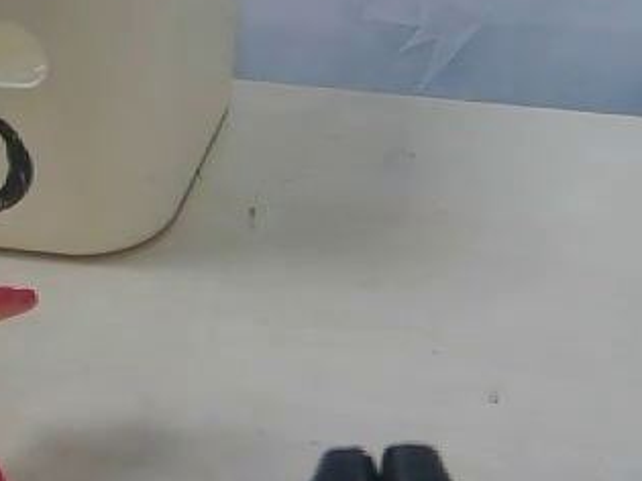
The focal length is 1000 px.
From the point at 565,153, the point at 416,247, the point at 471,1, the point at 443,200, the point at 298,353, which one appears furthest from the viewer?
the point at 471,1

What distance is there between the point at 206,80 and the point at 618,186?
0.814ft

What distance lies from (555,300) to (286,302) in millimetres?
132

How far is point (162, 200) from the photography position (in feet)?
1.676

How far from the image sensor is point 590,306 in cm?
48.3

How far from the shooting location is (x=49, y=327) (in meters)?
0.454

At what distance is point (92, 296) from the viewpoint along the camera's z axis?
47.5 cm

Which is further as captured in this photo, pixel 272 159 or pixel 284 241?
pixel 272 159

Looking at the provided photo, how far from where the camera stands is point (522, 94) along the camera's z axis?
0.801 m

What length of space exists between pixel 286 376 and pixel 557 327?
134 mm

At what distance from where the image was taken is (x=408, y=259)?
0.514 metres

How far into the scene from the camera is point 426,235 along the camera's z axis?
0.534 m

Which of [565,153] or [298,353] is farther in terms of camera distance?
[565,153]

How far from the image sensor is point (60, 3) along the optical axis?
410 mm

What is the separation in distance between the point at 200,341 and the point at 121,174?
0.293 feet

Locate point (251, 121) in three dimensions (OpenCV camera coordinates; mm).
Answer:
(-44, -76, 645)

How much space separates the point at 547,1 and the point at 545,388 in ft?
1.370

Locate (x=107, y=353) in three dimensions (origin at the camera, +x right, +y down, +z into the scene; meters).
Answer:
(-0.092, 0.049, 0.439)

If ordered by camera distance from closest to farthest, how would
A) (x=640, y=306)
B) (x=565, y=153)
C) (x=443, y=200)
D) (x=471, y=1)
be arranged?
1. (x=640, y=306)
2. (x=443, y=200)
3. (x=565, y=153)
4. (x=471, y=1)

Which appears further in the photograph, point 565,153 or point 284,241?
point 565,153

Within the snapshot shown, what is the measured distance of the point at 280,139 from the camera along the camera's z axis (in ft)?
2.048

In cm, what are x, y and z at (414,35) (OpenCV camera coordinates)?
(7.4, -16.2, 79.2)

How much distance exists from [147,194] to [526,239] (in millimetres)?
200
